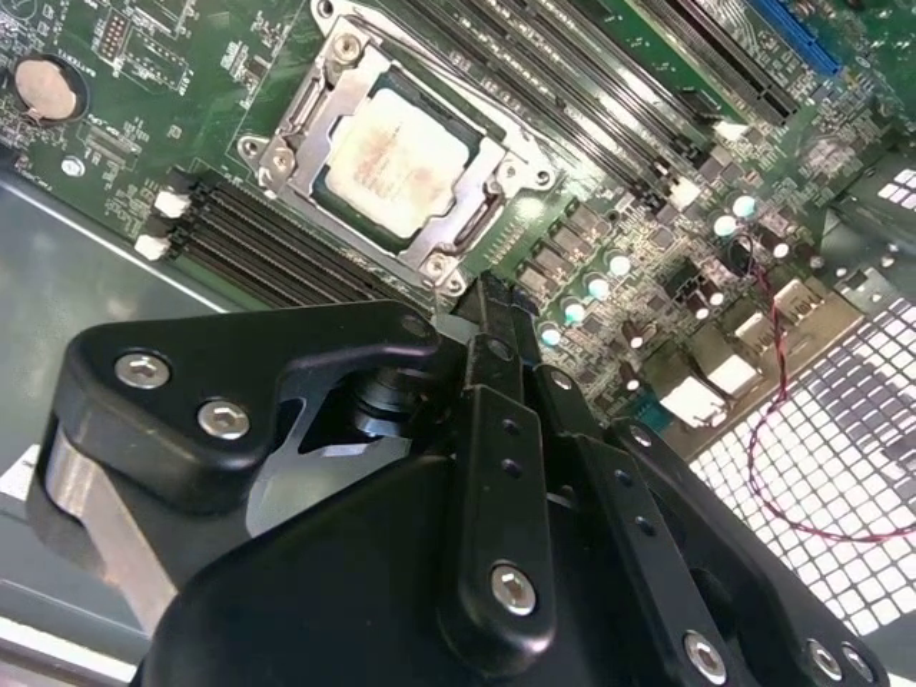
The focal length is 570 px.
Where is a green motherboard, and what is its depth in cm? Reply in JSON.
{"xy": [669, 142], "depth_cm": 20.2}
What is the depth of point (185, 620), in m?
0.05
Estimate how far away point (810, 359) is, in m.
0.21
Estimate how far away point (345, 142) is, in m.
0.20
